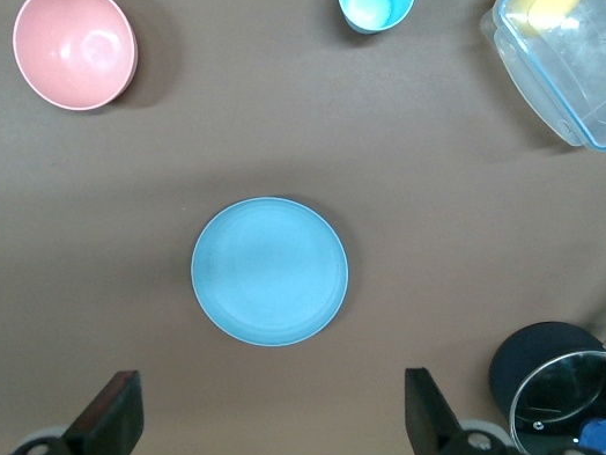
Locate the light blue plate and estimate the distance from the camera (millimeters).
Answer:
(271, 270), 600 millimeters

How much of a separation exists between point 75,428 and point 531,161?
57.6 cm

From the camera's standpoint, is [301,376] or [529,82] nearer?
[529,82]

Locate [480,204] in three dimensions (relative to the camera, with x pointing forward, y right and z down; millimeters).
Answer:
(572, 228, -30)

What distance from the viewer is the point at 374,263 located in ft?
1.959

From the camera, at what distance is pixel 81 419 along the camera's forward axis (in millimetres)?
119

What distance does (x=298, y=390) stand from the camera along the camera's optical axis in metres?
0.647

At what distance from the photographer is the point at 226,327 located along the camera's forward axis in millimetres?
601

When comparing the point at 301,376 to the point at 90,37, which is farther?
the point at 301,376

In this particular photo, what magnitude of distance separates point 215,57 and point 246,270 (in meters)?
0.274

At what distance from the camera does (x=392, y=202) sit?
1.891 ft

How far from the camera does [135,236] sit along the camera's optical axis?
603 millimetres

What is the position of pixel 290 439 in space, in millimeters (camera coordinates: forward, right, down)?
(667, -18, 312)

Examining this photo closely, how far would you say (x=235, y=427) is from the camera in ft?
2.188

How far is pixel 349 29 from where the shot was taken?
52.9 cm

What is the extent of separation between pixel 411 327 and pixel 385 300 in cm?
5.3

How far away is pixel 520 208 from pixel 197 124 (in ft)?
1.404

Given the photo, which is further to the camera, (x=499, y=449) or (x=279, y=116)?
(x=279, y=116)
